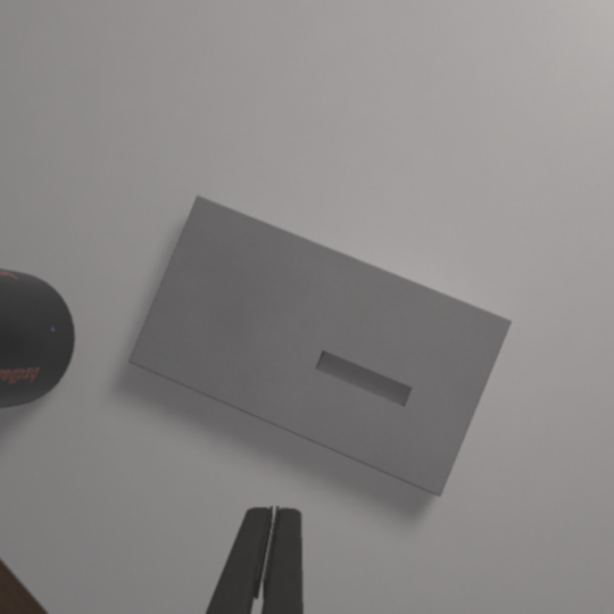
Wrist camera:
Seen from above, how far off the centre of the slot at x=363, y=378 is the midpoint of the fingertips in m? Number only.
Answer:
0.029
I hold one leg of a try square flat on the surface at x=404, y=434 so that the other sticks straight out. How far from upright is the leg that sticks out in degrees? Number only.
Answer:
0
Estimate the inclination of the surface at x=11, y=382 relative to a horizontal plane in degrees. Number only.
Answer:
90
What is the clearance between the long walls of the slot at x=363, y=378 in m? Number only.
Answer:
0.008
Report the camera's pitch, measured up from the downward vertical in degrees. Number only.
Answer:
9
